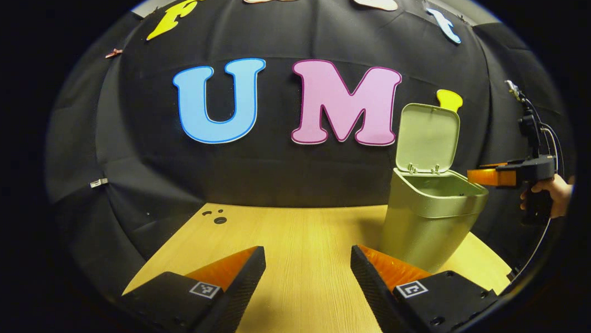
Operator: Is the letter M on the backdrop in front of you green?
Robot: No, the M is pink.
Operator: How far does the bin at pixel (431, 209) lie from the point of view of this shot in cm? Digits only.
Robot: 22.6
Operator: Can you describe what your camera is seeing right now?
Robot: My two open gripper fingers are over a light wooden table with an open green bin on its right side, in front of a black backdrop with colourful letters, while a hand holds a black and orange device at the right edge.
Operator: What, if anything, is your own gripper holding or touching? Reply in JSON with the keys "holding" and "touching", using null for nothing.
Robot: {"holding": null, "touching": null}
